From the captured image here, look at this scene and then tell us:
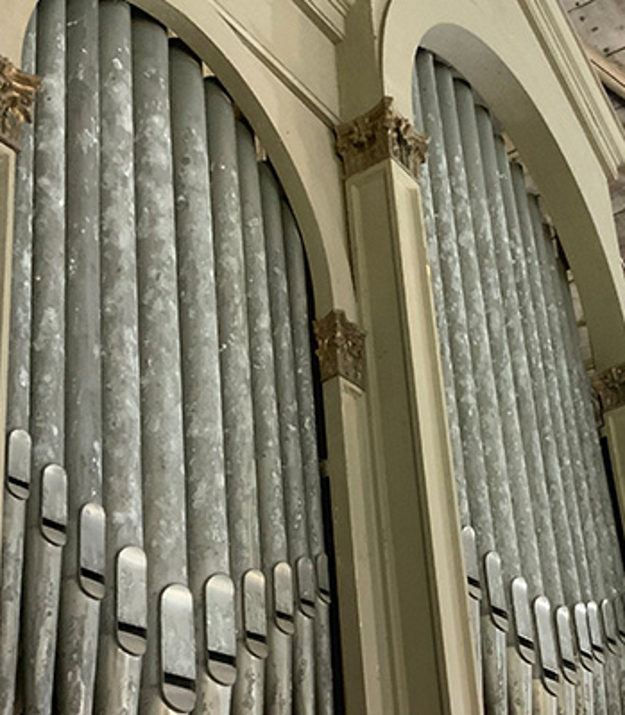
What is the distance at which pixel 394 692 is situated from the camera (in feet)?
10.4

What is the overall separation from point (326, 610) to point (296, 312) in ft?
2.73

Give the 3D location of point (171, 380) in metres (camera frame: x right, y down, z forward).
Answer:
(-0.31, 0.05, 2.98)

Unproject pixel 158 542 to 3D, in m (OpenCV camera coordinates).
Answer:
(-0.32, 0.38, 2.75)

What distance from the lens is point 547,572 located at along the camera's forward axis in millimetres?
4185

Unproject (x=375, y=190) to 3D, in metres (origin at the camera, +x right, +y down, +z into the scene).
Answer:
(0.18, -0.48, 3.89)

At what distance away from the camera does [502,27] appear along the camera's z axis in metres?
5.25

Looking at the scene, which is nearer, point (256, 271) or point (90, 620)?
point (90, 620)

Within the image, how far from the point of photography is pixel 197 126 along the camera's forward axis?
11.5 feet

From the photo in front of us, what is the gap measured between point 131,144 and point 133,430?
0.79 metres

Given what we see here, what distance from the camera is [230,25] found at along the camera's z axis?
3733mm

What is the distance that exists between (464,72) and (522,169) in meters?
0.59

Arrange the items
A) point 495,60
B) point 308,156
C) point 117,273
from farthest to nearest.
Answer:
point 495,60
point 308,156
point 117,273

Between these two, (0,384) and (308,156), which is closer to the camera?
(0,384)

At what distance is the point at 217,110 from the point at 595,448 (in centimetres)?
223

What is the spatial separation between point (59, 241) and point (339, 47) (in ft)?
5.42

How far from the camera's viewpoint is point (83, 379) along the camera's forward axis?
2746 mm

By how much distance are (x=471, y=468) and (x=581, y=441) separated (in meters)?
1.15

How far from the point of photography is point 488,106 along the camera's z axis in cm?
543

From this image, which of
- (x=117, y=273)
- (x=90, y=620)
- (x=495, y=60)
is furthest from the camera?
(x=495, y=60)

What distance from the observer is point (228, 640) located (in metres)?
2.79

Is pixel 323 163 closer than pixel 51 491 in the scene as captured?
No

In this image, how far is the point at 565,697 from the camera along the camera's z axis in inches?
157
